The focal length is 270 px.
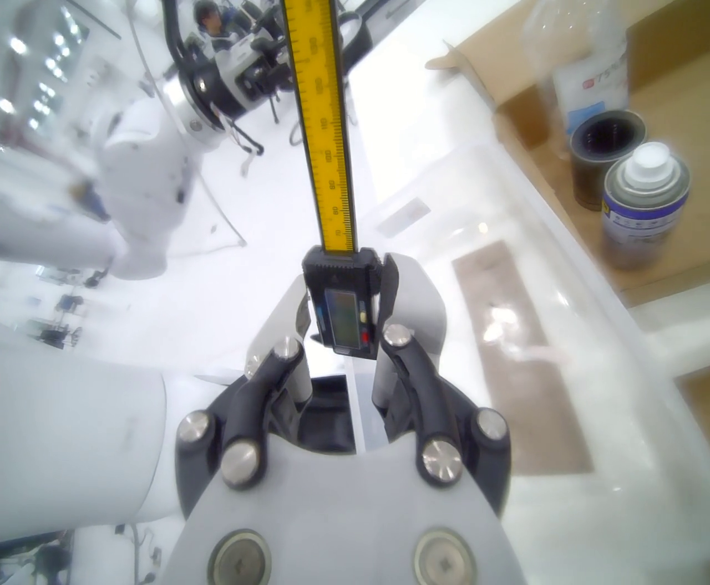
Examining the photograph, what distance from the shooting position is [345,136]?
0.09 m

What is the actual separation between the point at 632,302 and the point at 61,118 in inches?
224.80

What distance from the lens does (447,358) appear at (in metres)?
0.28

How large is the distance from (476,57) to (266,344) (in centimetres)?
50.0

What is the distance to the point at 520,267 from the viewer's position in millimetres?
261

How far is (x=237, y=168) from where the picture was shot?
2855mm

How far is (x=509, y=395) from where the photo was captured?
23.2 cm

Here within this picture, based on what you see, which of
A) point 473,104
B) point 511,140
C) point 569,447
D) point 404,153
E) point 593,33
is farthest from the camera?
point 404,153

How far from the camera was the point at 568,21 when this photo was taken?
0.512 feet

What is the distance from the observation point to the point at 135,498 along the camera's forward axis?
31.4 centimetres

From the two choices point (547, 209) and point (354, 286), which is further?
point (547, 209)

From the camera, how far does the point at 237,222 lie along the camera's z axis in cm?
249.1

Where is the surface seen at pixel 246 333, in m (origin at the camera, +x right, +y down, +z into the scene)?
(-0.677, 0.342, 1.799)

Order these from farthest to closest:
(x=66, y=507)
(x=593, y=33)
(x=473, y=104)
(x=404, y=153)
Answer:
(x=404, y=153) > (x=473, y=104) > (x=66, y=507) > (x=593, y=33)

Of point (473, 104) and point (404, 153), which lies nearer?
point (473, 104)

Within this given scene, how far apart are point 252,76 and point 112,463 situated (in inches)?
17.91

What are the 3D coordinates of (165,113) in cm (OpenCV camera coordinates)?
(-18.6, -17.5, 26.5)

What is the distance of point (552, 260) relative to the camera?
0.24m

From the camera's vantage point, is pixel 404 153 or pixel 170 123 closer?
pixel 170 123

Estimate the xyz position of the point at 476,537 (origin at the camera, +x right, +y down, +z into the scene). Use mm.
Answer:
(24, 47, 46)

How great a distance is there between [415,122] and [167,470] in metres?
0.64

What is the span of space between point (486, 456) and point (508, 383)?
8.41 inches

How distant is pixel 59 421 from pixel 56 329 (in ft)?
13.46
